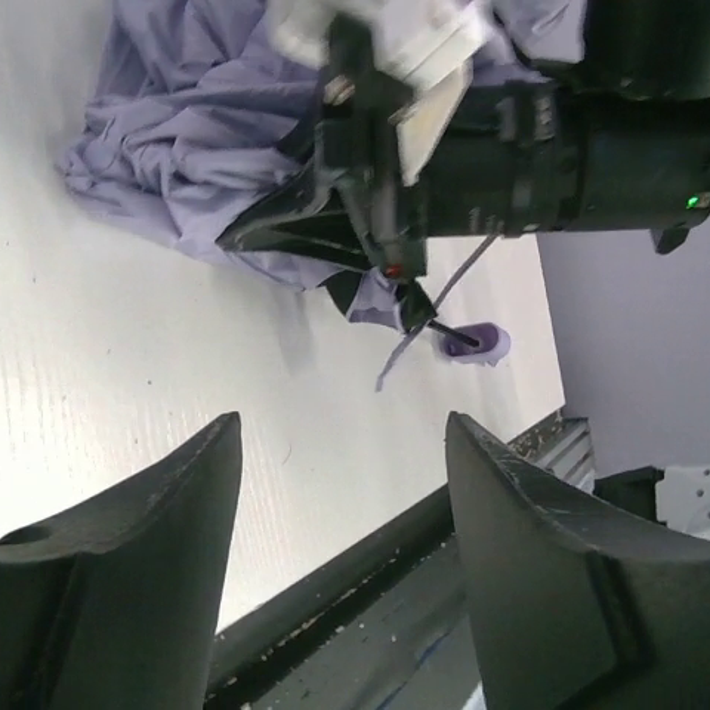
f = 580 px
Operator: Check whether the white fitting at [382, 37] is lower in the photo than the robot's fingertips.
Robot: No.
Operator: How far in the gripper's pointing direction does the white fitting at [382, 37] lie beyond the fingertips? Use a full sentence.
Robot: The along-axis distance from the fingertips to the white fitting at [382, 37] works out to 6.9 cm.
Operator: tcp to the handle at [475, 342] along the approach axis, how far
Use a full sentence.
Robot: The along-axis distance from the fingertips to the handle at [475, 342] works out to 22.2 cm.
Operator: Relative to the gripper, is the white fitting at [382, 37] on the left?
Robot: No
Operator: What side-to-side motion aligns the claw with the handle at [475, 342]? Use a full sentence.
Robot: The lateral offset of the handle at [475, 342] from the gripper fingertips is 10.5 cm right.
